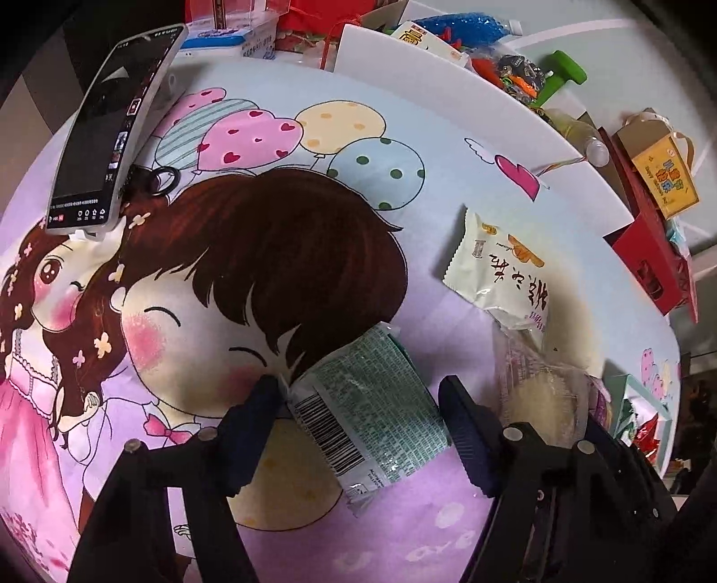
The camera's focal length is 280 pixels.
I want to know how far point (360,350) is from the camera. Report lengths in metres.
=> 0.112 m
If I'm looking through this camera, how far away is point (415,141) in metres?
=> 0.169 m
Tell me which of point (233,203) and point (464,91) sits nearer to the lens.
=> Point (233,203)
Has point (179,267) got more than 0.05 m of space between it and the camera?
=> Yes
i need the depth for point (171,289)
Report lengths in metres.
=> 0.110 m
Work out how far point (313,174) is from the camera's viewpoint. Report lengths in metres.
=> 0.144 m
